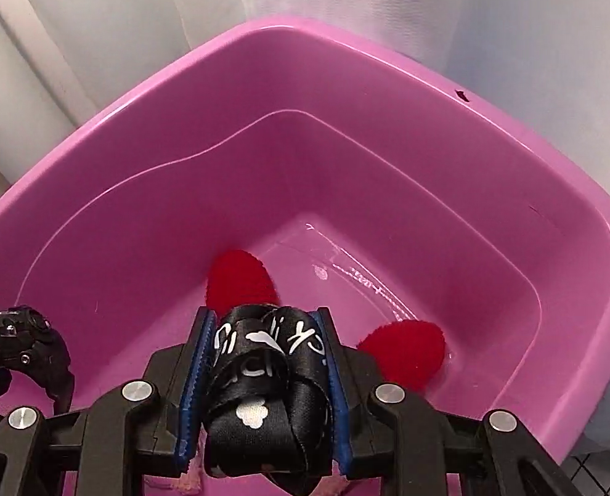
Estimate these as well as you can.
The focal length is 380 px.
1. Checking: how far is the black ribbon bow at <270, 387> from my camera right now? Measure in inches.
3.4
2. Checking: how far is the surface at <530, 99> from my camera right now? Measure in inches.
6.7
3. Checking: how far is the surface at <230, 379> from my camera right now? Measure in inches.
3.5
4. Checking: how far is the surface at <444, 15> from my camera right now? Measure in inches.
5.7
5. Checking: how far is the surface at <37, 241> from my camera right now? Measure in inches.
7.4
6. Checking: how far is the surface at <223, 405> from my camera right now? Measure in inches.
3.3
